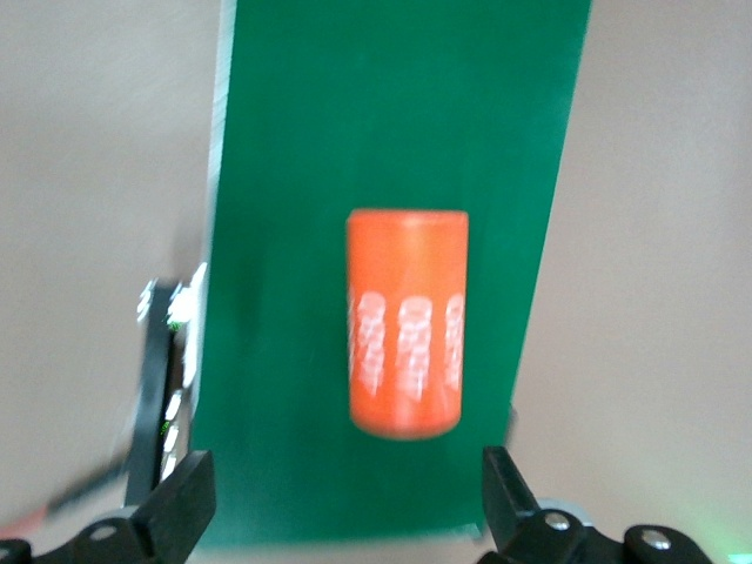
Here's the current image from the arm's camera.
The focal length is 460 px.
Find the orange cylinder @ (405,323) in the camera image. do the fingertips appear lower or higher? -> lower
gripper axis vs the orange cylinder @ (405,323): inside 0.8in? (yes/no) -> no
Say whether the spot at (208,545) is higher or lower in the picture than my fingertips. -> lower
